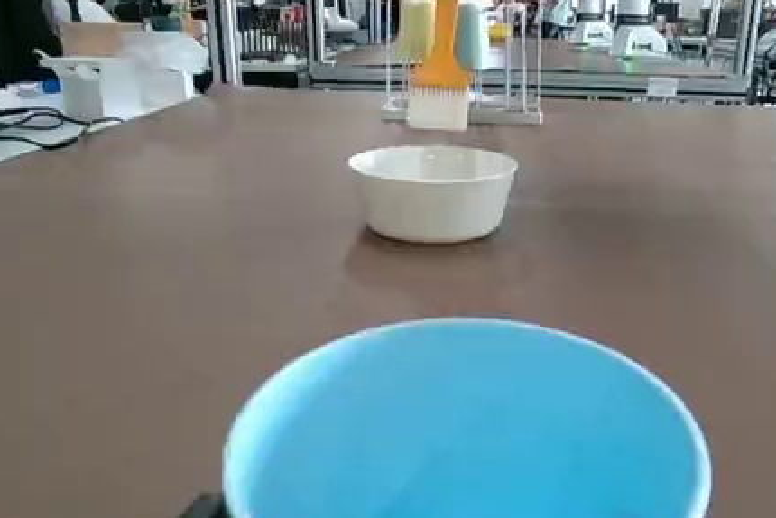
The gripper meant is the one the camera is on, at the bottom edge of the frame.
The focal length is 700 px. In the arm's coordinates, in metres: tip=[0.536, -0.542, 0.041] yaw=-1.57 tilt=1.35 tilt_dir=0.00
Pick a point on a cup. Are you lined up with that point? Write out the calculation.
Cup: at (468, 506)
Spot straight below the gripper: (447, 505)
Gap right in the image ≈ 0.004 m
Gap up in the image ≈ 0.000 m
Image right, in the arm's axes = (cos(yaw), sin(yaw)) = (cos(-1.57), sin(-1.57)) = (0.001, -1.000)
Image up, in the arm's axes = (-sin(yaw), cos(yaw)) = (1.000, 0.001)
Move = gap right × image right + gap up × image up = 0.004 × (0.001, -1.000) + 0.000 × (1.000, 0.001) = (0.000, -0.004) m
Target = tip + move = (0.536, -0.542) + (0.000, -0.004) = (0.536, -0.546) m
Length of the move = √(0.000² + (-0.004)²) = 0.004 m
Lined up (within 0.02 m)? 0.004 < 0.02, so yes
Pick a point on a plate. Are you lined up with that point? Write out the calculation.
Plate: at (432, 190)
Spot straight below the gripper: (447, 505)
Gap right in the image ≈ -0.031 m
Gap up in the image ≈ 0.307 m
Image right, in the arm's axes = (cos(yaw), sin(yaw)) = (cos(-1.57), sin(-1.57)) = (0.001, -1.000)
Image up, in the arm's axes = (-sin(yaw), cos(yaw)) = (1.000, 0.001)
Move = gap right × image right + gap up × image up = -0.031 × (0.001, -1.000) + 0.307 × (1.000, 0.001) = (0.307, 0.031) m
Target = tip + move = (0.536, -0.542) + (0.307, 0.031) = (0.843, -0.511) m
Length of the move = √(0.307² + 0.031²) = 0.309 m
Lined up (within 0.02 m)? 0.309 ≥ 0.02, so no
